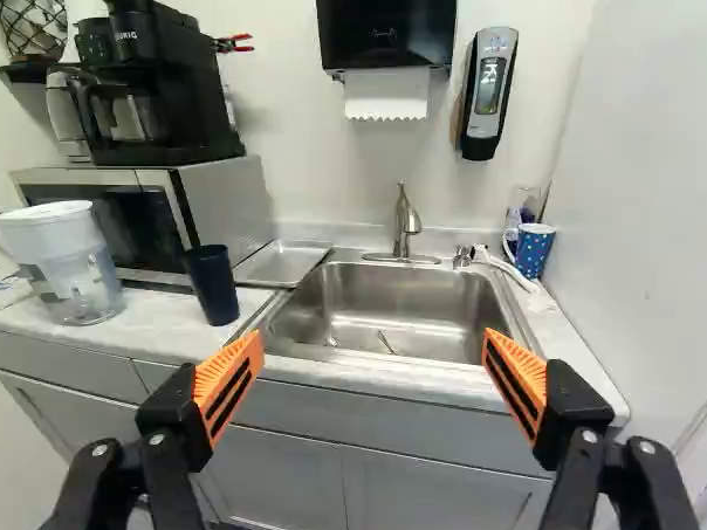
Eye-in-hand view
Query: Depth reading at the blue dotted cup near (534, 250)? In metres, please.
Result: 0.719 metres
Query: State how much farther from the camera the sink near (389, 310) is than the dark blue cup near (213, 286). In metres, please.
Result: 0.336 metres
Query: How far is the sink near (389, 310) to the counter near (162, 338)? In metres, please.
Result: 0.616 metres
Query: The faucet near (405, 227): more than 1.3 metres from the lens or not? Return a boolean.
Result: false
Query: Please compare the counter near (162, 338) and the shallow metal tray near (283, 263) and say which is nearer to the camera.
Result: the counter
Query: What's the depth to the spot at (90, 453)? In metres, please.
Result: 0.100 metres
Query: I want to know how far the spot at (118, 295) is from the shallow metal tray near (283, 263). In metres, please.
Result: 0.417 metres
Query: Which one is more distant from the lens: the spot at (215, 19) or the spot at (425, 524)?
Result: the spot at (215, 19)
